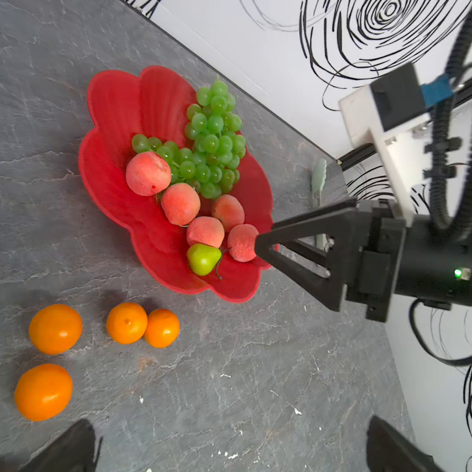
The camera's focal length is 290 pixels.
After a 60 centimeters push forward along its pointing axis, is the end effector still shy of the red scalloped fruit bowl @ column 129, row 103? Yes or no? No.
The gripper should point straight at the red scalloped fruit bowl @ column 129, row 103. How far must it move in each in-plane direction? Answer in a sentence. In its own frame, the gripper should go toward the red scalloped fruit bowl @ column 129, row 103 by 10.5 centimeters left and 9.0 centimeters up.
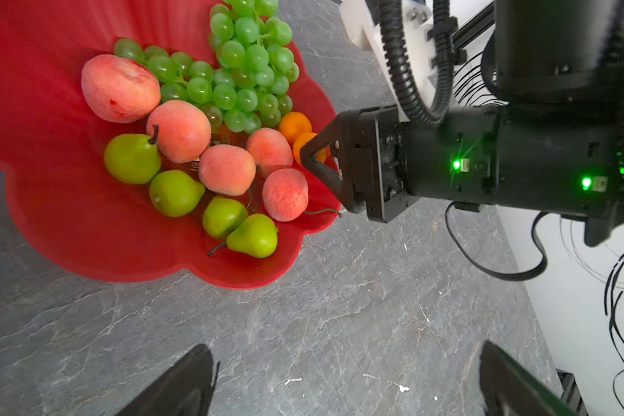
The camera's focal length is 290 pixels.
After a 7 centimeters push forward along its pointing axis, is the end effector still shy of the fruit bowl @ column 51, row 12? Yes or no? Yes.
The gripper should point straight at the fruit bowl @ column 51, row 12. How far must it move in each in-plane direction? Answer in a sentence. In its own frame, the gripper should go toward the fruit bowl @ column 51, row 12 by 18.6 centimeters left and 10.1 centimeters up.
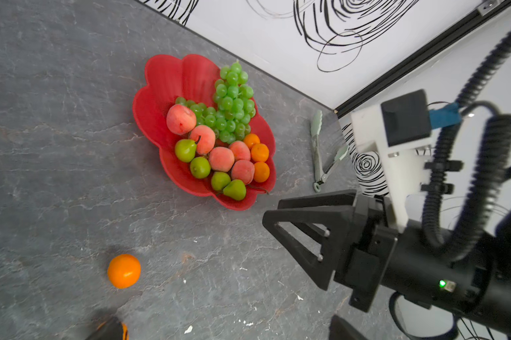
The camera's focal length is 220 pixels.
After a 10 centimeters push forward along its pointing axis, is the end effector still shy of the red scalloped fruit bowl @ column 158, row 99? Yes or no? Yes.
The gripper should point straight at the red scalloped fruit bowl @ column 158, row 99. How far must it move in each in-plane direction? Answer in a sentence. In its own frame, the gripper should go toward the red scalloped fruit bowl @ column 158, row 99 by 10.0 centimeters left and 6.4 centimeters up.
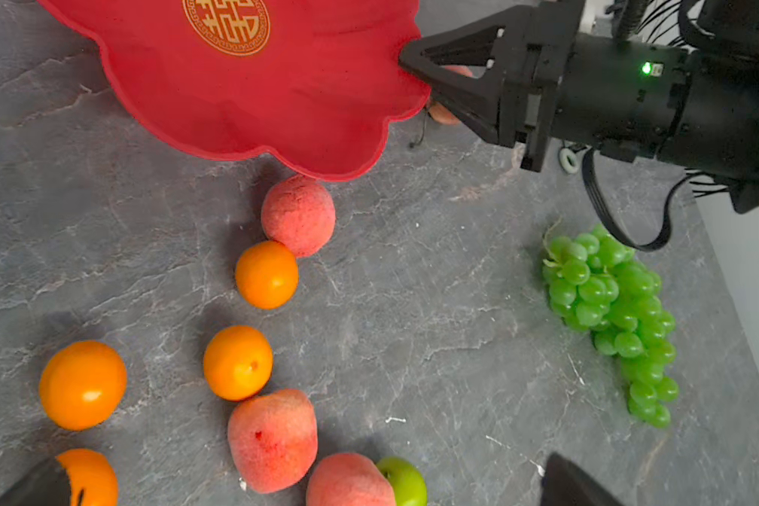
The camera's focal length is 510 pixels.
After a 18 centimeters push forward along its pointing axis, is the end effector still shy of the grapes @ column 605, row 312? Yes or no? Yes.
